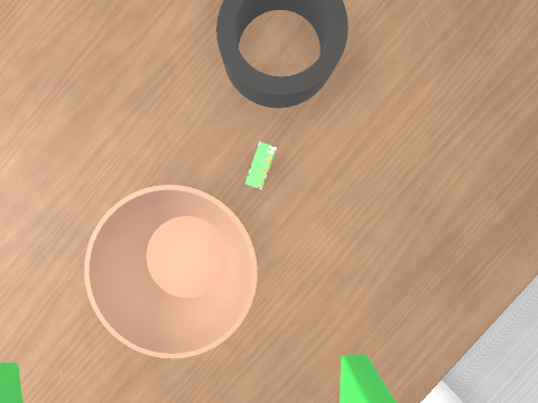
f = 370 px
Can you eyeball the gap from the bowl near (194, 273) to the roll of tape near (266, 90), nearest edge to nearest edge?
approximately 9.2 cm

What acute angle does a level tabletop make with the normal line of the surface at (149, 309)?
approximately 27 deg

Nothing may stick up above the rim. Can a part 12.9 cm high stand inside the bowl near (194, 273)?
no

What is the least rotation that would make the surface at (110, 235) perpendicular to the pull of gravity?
approximately 77 deg

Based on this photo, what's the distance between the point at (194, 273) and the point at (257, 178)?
approximately 11.9 cm

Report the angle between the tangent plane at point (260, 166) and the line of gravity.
approximately 90 deg

